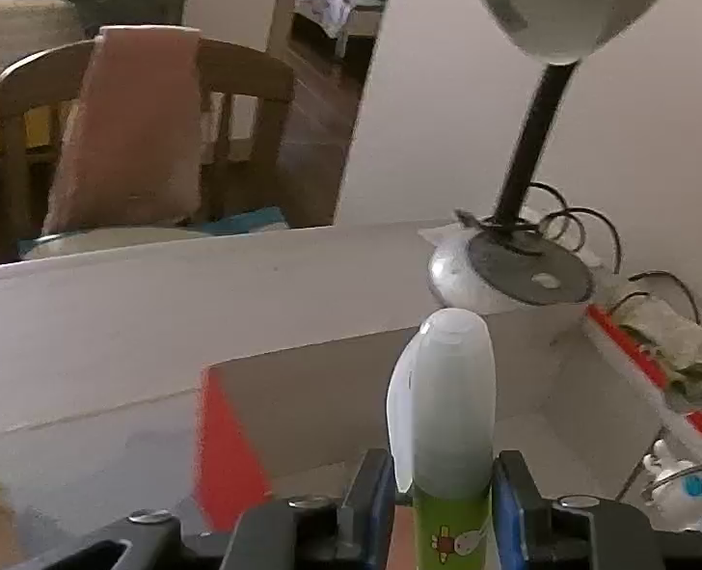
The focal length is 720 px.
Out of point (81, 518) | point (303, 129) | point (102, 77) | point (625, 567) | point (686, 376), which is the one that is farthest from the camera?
point (303, 129)

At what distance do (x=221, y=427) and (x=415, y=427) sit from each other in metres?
0.244

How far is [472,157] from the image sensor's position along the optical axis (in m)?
0.993

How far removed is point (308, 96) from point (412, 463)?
2734mm

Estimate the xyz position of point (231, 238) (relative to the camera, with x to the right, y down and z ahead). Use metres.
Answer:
(-0.110, -0.042, 0.665)

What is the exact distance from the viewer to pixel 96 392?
48.2 cm

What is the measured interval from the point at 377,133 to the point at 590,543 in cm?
112.0

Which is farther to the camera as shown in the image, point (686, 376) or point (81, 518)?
point (686, 376)

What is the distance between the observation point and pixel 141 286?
58.2 cm

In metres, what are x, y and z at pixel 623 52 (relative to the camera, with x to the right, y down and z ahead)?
(0.311, -0.274, 0.777)

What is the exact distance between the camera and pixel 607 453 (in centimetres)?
48.1

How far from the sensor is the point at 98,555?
3.47 inches

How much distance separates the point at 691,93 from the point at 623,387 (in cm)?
41.2

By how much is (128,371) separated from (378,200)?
2.451 feet

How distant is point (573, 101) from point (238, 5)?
131.2 cm

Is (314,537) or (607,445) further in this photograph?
(607,445)

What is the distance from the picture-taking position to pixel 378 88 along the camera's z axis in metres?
1.154

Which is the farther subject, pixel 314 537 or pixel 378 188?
pixel 378 188

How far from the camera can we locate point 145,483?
0.430m

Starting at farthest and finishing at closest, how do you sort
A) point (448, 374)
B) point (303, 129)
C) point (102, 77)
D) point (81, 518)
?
point (303, 129) > point (102, 77) > point (81, 518) > point (448, 374)

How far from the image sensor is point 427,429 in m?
0.128

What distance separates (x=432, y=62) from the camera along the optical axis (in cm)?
103.0

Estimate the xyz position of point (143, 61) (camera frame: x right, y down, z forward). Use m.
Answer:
(-0.289, -0.303, 0.938)
